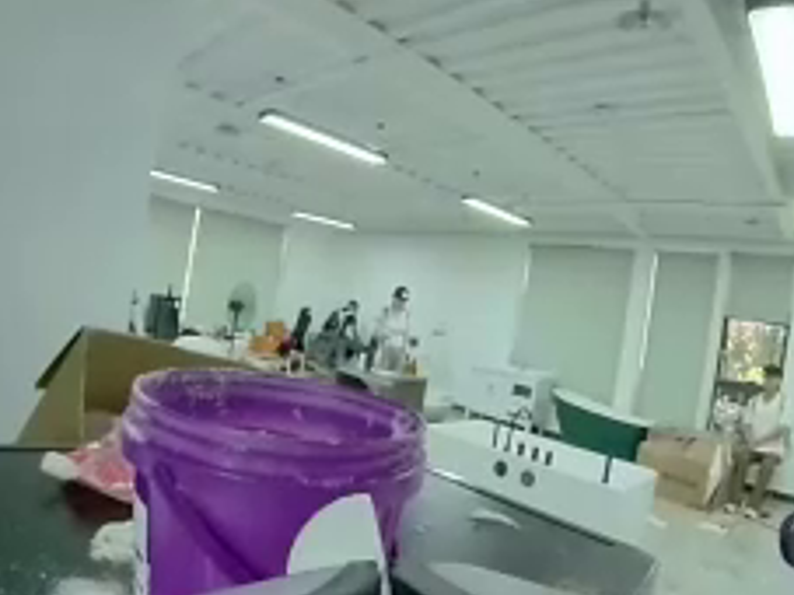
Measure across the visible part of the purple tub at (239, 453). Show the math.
Real size ≈ 13.7 cm
Opposite edges: (138, 492), (421, 445)
Size in the image = √((421 − 138)² + (492 − 445)²) = 287 px
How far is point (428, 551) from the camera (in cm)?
47.7
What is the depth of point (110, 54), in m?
1.341
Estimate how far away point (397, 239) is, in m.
5.328
